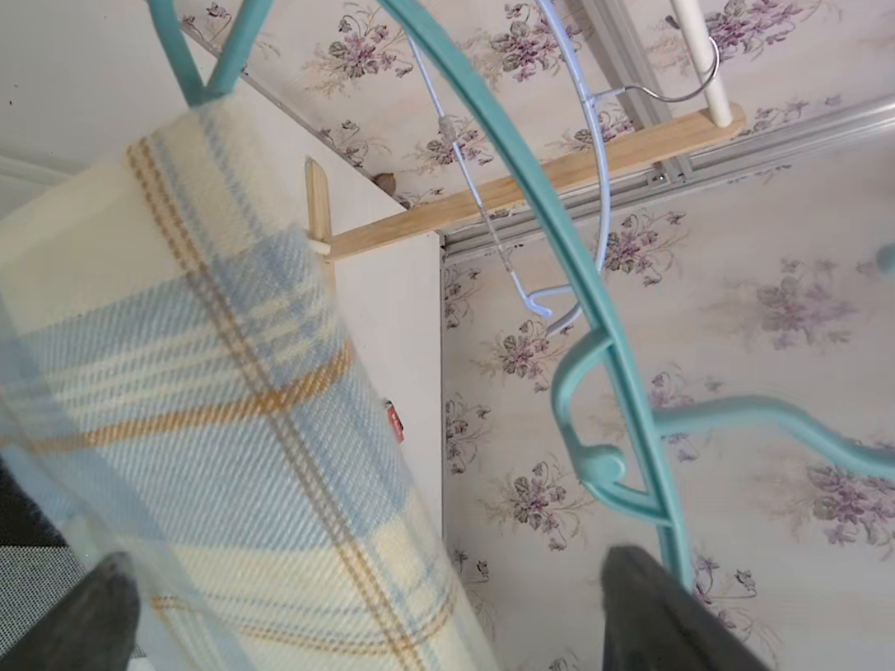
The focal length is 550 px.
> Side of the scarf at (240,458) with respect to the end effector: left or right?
Left.
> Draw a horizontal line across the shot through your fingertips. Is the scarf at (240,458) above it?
Yes.
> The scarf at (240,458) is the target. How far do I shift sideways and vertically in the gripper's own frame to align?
Left by 0.043 m / down by 0.041 m.
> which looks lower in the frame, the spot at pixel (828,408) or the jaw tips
The jaw tips.
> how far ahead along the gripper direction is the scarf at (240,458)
Approx. 0.065 m.
